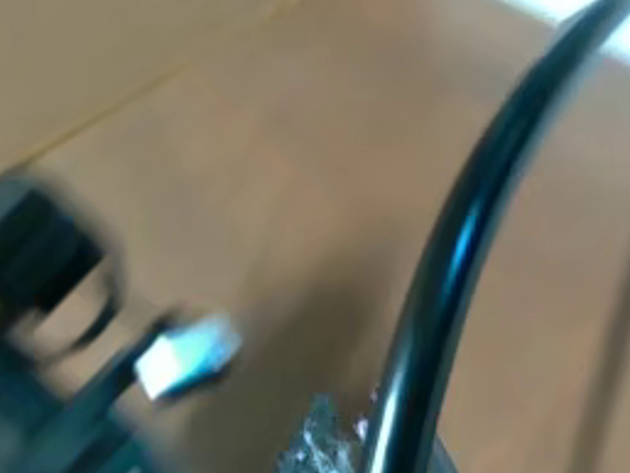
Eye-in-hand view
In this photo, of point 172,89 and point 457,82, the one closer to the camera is point 457,82.
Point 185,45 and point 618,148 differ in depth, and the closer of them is point 618,148.
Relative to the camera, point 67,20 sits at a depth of 809 millimetres.
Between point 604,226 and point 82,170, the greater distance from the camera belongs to point 82,170.
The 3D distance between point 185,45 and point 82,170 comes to 179 millimetres.
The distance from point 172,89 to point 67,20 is 126 millimetres.
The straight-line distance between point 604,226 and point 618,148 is 73 millimetres.
